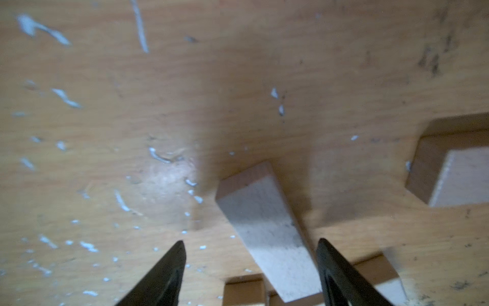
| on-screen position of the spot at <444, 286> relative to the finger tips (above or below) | below |
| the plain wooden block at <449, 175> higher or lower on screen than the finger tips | higher |
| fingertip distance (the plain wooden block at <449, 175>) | 10.0 centimeters |
